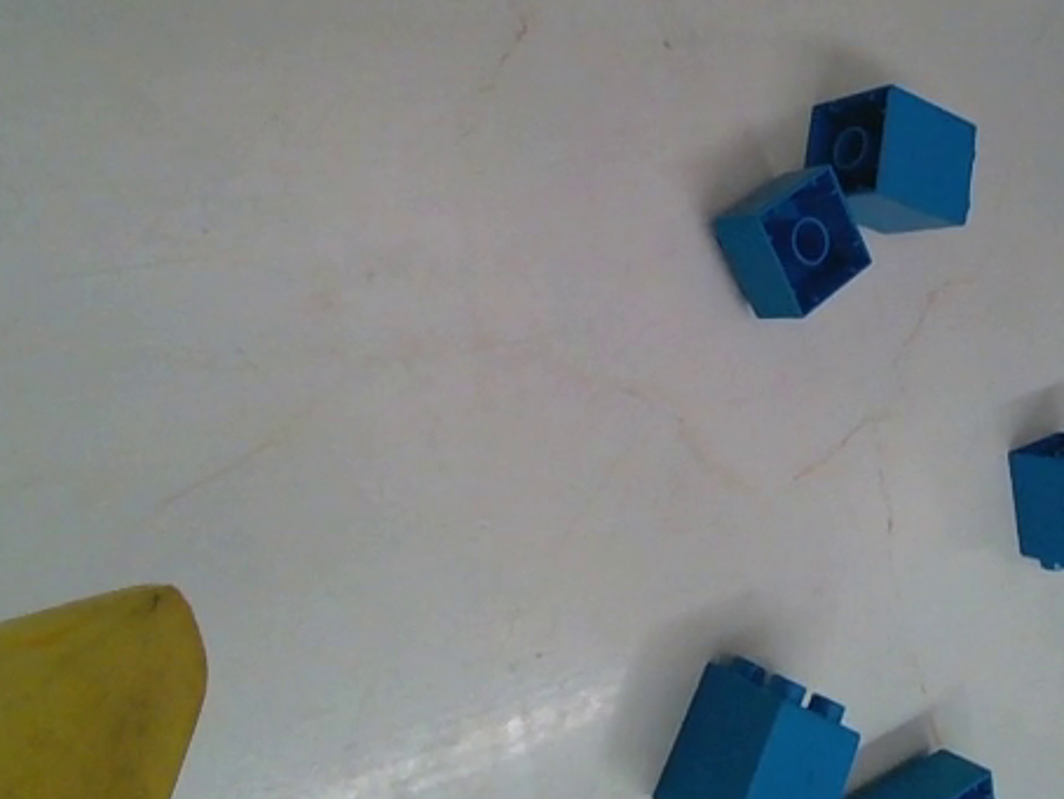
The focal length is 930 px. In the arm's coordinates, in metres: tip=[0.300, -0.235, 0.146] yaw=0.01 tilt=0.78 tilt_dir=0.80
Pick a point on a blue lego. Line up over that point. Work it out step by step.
Blue lego: at (753, 776)
Going straight down, the gripper lands at: (321, 491)
Error right in the image ≈ 0.096 m
Error up in the image ≈ -0.074 m
Image right, in the arm's axes = (cos(yaw), sin(yaw)) = (cos(0.01), sin(0.01)) = (1.000, 0.010)
Image up, in the arm's axes = (-sin(yaw), cos(yaw)) = (-0.010, 1.000)
Move = error right × image right + error up × image up = 0.096 × (1.000, 0.010) + (-0.074) × (-0.010, 1.000) = (0.097, -0.073) m
Goal = tip + move = (0.300, -0.235) + (0.097, -0.073) = (0.397, -0.308) m
Length of the move = √(0.097² + (-0.073)²) = 0.121 m
Lined up to begin with (within 0.02 m)? 0.121 ≥ 0.02, so no
